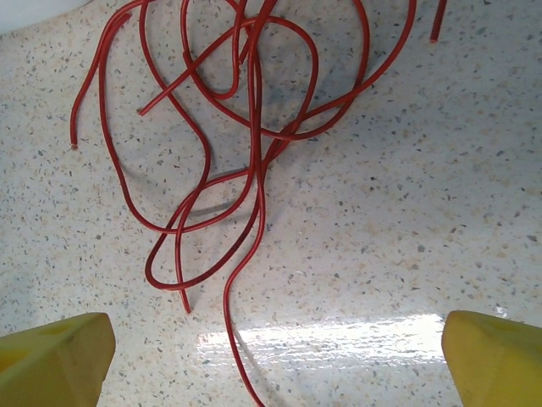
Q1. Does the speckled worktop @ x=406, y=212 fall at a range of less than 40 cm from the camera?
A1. yes

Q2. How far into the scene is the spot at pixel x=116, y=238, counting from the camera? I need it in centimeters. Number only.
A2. 22.2

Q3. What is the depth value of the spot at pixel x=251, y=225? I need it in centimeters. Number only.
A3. 17.9

